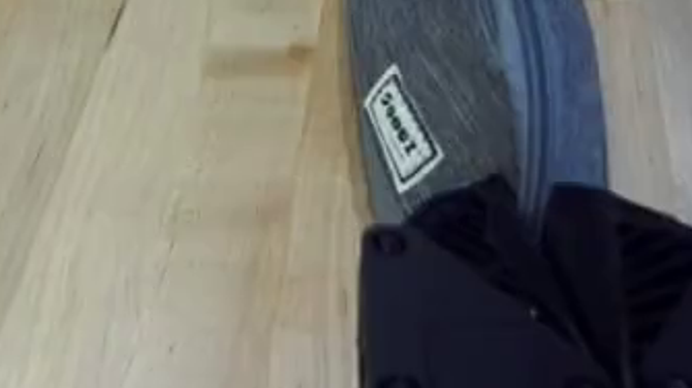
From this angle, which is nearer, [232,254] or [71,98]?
[232,254]

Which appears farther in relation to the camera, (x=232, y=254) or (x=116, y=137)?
(x=116, y=137)

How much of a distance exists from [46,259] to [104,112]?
0.065m

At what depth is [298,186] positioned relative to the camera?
279 millimetres

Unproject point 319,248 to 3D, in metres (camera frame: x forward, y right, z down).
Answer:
(0.266, -0.009, 0.019)

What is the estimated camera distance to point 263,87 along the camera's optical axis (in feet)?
0.995

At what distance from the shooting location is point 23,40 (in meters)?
0.326

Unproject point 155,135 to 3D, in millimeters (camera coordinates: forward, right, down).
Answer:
(295, -75, -23)

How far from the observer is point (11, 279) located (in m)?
0.269

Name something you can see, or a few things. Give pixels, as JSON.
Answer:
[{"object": "fabric", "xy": [445, 31]}]

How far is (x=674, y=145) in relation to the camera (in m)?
0.277

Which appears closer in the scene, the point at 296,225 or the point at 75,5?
the point at 296,225

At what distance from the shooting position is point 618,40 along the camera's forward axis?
11.93 inches

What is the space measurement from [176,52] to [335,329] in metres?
0.141

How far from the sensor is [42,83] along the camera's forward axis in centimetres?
31.3

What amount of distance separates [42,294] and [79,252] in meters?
0.018

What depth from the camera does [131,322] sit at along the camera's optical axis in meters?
0.257

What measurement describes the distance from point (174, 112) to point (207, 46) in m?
0.036
